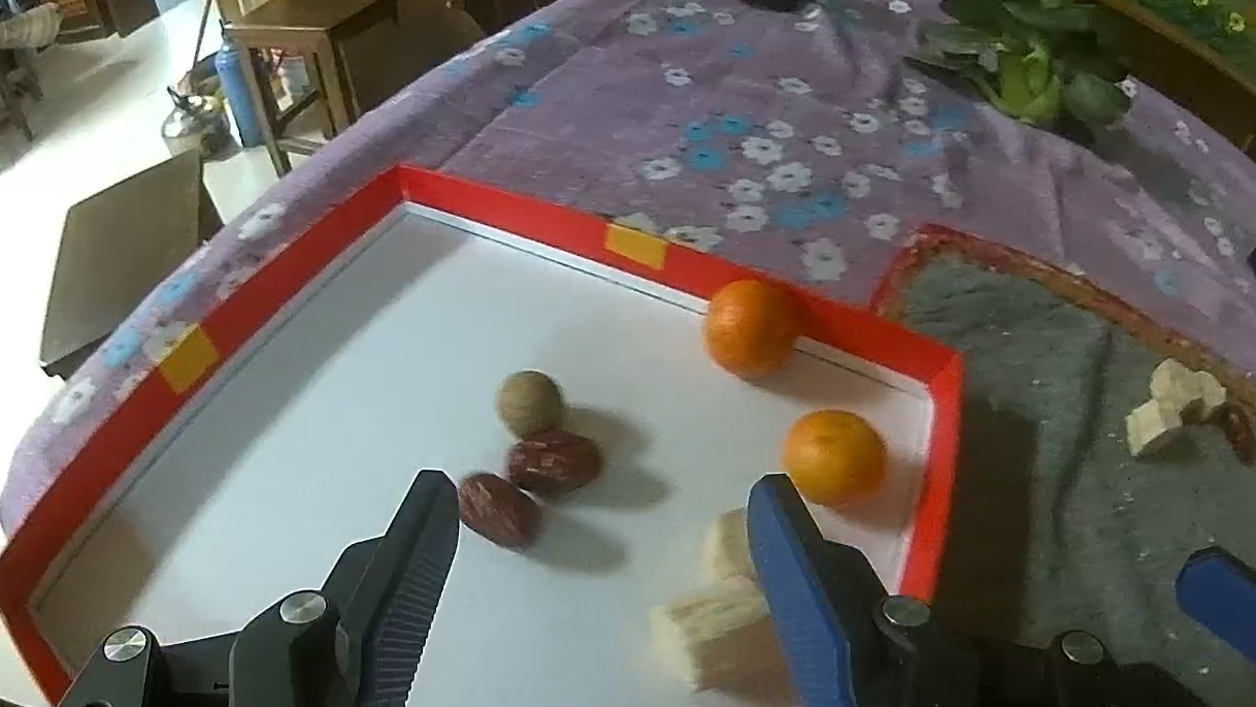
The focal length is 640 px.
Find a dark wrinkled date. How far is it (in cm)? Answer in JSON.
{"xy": [554, 461], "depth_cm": 18.9}
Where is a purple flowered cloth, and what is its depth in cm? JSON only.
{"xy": [783, 145], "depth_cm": 34.6}
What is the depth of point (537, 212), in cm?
26.4
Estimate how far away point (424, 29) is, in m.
1.31
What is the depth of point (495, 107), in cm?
36.1
